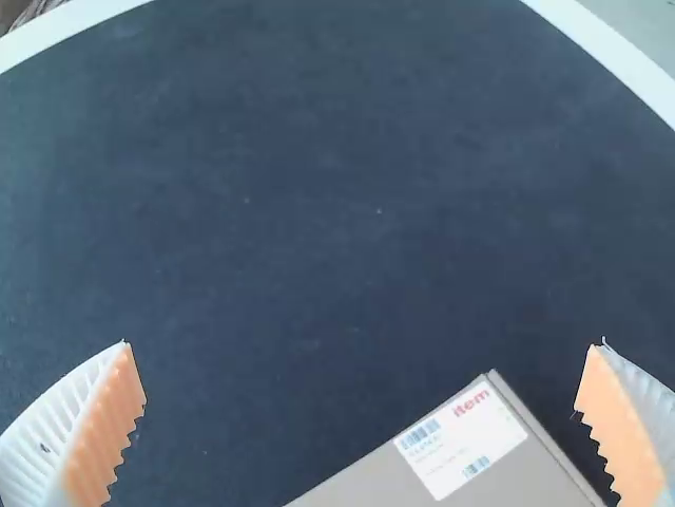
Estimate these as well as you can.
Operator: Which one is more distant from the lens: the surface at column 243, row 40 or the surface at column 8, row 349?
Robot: It would be the surface at column 243, row 40.
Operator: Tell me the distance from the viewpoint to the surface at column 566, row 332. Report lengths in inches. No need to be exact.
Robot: It's roughly 18 inches from the lens.
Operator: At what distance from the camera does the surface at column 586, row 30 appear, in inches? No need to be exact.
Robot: Around 28 inches.
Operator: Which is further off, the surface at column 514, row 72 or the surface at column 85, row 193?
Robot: The surface at column 514, row 72 is farther.
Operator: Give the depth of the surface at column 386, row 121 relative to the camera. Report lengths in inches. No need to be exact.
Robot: It's roughly 23 inches from the lens.
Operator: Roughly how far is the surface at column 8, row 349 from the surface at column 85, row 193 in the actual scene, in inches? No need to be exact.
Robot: Around 7 inches, point to point.
